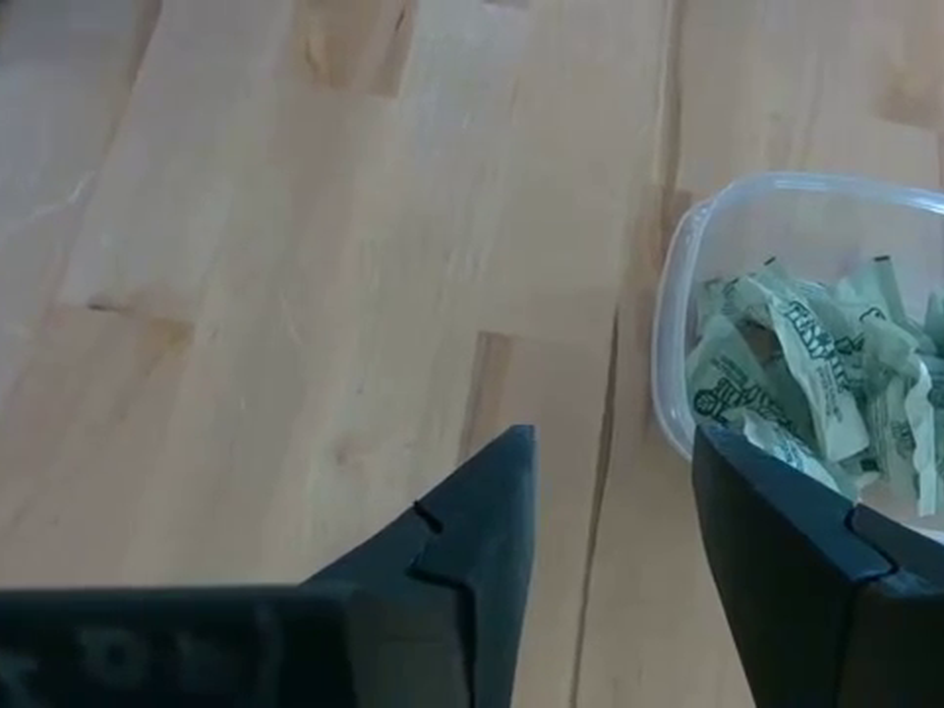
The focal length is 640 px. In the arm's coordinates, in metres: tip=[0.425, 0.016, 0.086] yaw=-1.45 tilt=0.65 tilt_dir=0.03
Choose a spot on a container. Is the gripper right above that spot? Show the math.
Container: at (819, 219)
Spot straight below the gripper: (581, 498)
Offset right in the picture ≈ 0.089 m
Offset up in the picture ≈ 0.101 m
Picture right, in the arm's axes = (cos(yaw), sin(yaw)) = (cos(-1.45), sin(-1.45)) = (0.121, -0.993)
Picture up, in the arm's axes = (-sin(yaw), cos(yaw)) = (0.993, 0.121)
Move = offset right × picture right + offset up × picture up = 0.089 × (0.121, -0.993) + 0.101 × (0.993, 0.121) = (0.111, -0.076) m
New position = tip + move = (0.425, 0.016) + (0.111, -0.076) = (0.536, -0.060) m
Distance to move = √(0.111² + (-0.076)²) = 0.135 m
Lined up (within 0.02 m)? 0.135 ≥ 0.02, so no
